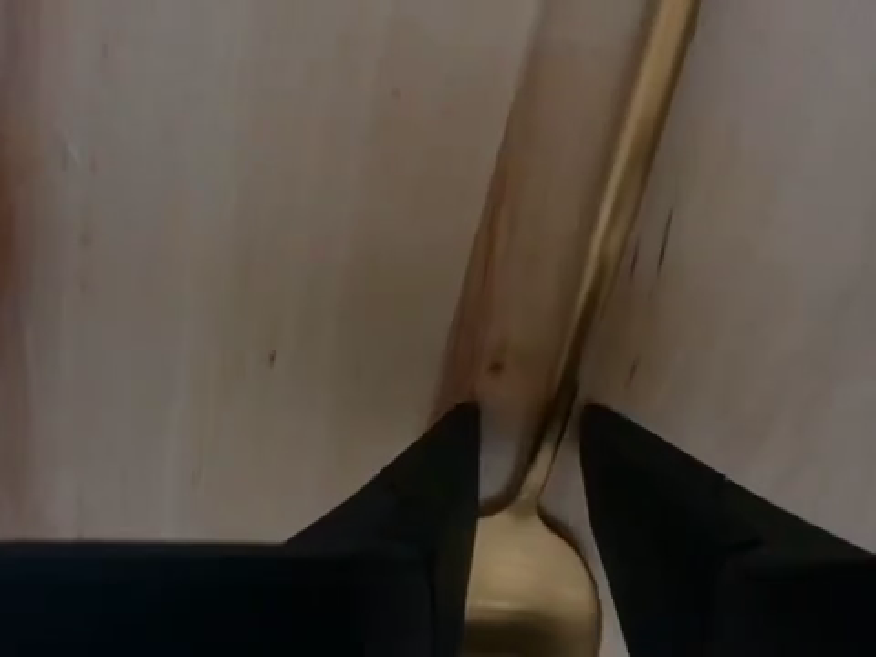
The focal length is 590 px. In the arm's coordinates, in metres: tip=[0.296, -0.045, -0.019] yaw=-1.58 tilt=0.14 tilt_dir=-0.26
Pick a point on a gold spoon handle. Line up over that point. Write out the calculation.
Gold spoon handle: at (670, 35)
Going straight down, the gripper lands at: (539, 436)
Gap right in the picture ≈ 0.016 m
Gap up in the picture ≈ 0.065 m
Picture right, in the arm's axes = (cos(yaw), sin(yaw)) = (cos(-1.58), sin(-1.58)) = (-0.009, -1.000)
Picture up, in the arm's axes = (-sin(yaw), cos(yaw)) = (1.000, -0.009)
Move = gap right × picture right + gap up × picture up = 0.016 × (-0.009, -1.000) + 0.065 × (1.000, -0.009) = (0.065, -0.017) m
Target = tip + move = (0.296, -0.045) + (0.065, -0.017) = (0.361, -0.062) m
Distance to move = √(0.065² + (-0.017)²) = 0.067 m
Lined up before moving (within 0.02 m)? 0.067 ≥ 0.02, so no
